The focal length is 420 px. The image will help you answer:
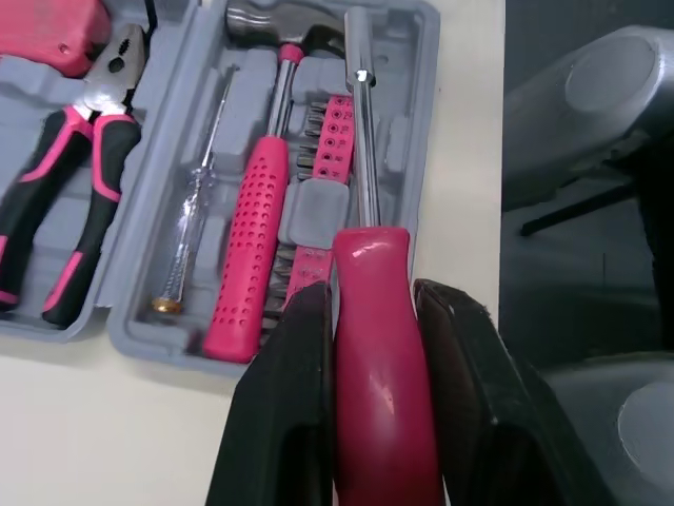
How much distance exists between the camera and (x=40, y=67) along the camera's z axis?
0.210m

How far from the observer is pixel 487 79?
0.221m

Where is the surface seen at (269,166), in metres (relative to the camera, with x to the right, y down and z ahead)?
(-0.031, -0.040, 0.187)

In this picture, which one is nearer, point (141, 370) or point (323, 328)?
point (323, 328)

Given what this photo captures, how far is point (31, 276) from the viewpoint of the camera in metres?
0.182

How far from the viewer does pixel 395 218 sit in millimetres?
188

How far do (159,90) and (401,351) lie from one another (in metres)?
0.189

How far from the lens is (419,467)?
0.217 ft

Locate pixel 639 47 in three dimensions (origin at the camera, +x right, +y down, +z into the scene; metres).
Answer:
(0.203, -0.139, 0.274)

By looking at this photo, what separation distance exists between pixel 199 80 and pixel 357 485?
194 mm

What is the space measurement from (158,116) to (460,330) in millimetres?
184

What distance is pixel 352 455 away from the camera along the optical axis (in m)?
0.067

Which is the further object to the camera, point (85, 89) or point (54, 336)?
point (85, 89)

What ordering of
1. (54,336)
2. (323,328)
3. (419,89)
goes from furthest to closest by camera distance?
(419,89)
(54,336)
(323,328)

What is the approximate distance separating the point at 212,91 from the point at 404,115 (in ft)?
0.313

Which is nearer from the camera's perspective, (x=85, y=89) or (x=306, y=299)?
(x=306, y=299)

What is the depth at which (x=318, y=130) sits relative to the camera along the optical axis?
0.198 metres

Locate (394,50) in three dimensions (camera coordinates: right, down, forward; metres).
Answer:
(0.030, -0.108, 0.217)

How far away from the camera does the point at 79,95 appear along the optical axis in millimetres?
205

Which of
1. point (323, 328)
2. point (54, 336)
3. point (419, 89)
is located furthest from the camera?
point (419, 89)

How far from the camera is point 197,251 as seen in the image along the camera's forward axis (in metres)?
0.185

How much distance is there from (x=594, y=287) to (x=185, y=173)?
3.038 ft

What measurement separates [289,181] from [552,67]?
265 mm
